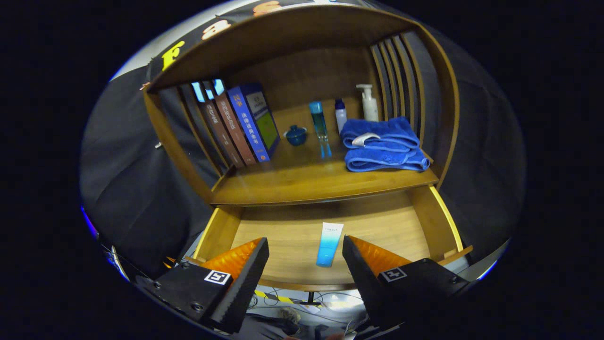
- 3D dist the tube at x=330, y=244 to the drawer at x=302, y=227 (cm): 8.9
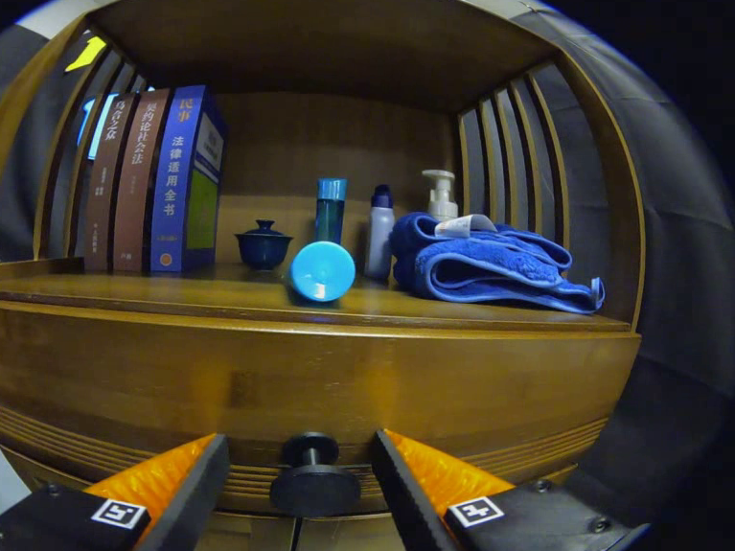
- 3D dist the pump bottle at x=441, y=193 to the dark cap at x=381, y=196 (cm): 9.1
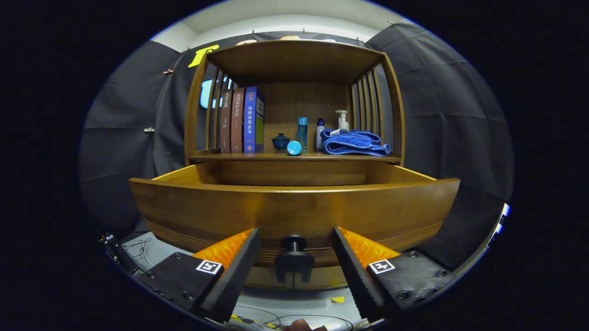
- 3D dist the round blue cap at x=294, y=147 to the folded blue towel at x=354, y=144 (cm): 15.0
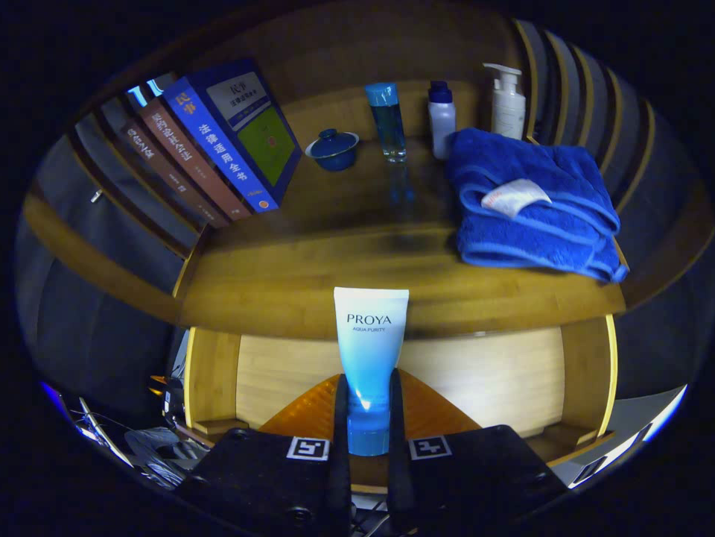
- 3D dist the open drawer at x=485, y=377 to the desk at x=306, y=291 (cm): 23.6
